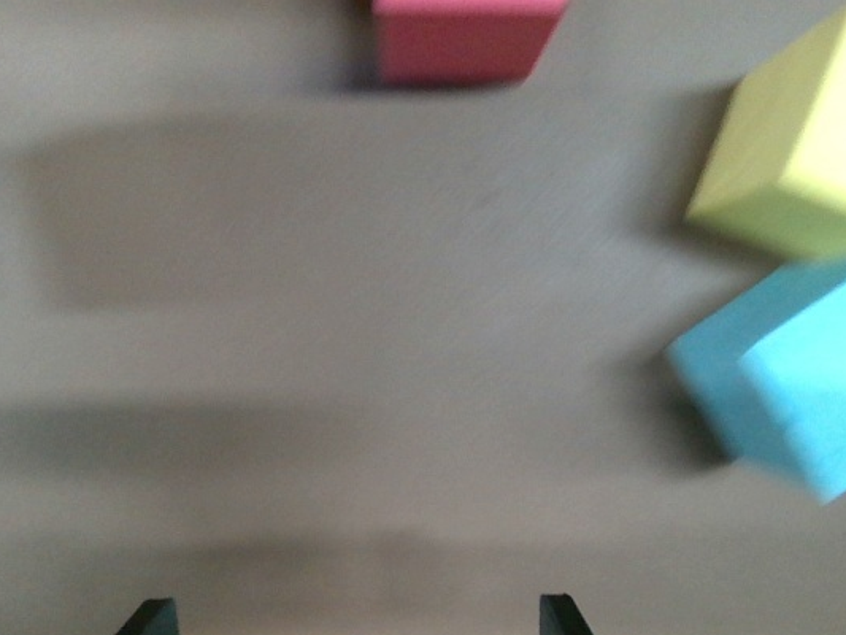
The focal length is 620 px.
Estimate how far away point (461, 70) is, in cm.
23.7
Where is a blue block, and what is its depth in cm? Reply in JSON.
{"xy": [796, 370], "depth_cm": 20.4}
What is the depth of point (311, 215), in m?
0.252
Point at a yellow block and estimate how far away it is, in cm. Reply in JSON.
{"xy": [805, 173], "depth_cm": 19.3}
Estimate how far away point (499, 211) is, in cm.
25.3
